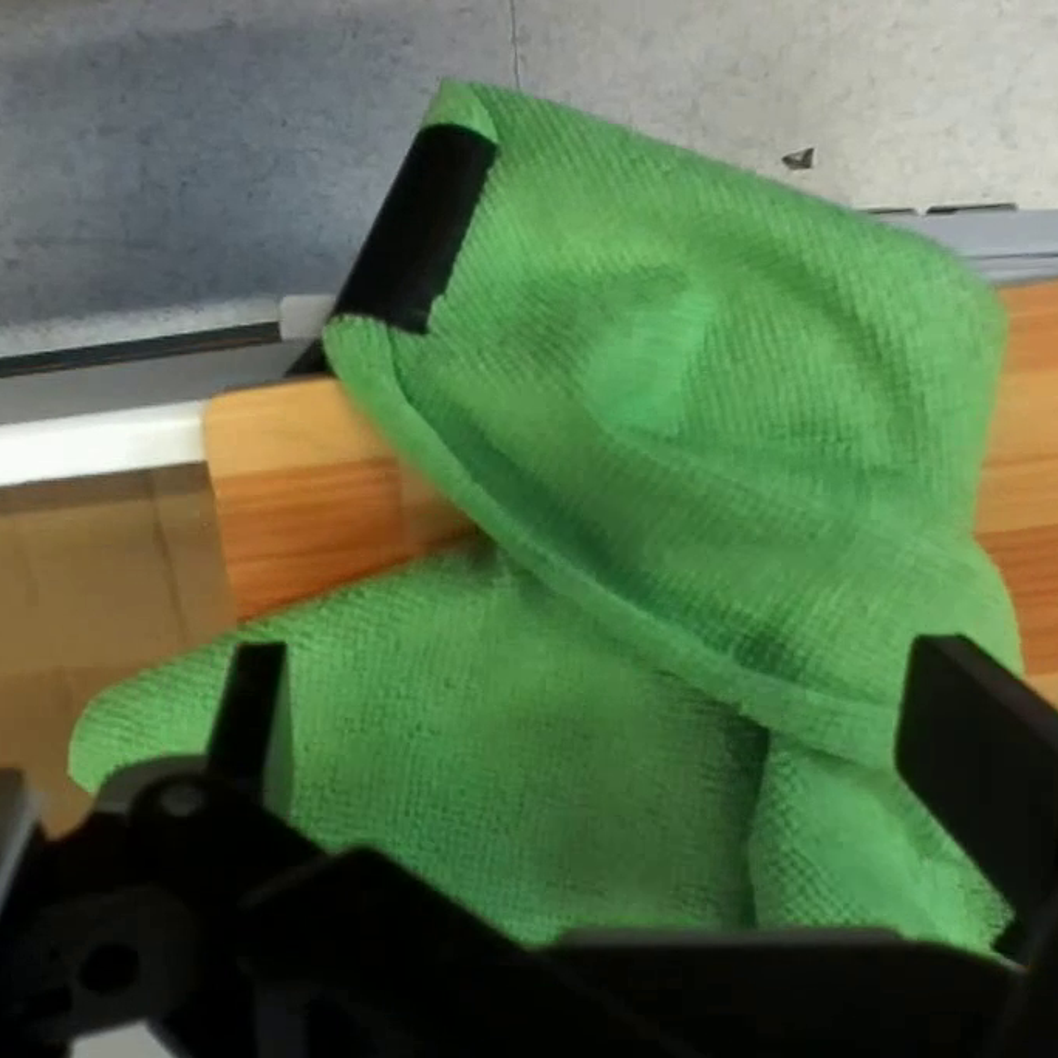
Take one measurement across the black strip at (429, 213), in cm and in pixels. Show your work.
Actual size ≈ 4.5 cm
Endpoints: (378, 321), (470, 130)
Apparent size = √((470 − 378)² + (321 − 130)²) = 212 px
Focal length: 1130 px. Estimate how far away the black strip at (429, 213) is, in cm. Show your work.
Distance = focal length × actual size / apparent size = 1130 × 4.5 / 212 = 24.0 cm
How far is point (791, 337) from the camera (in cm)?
21.2
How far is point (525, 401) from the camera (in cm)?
21.9
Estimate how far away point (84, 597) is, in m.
0.332
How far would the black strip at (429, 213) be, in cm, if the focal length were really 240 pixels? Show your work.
Distance = focal length × actual size / apparent size = 240 × 4.5 / 212 = 5.1 cm
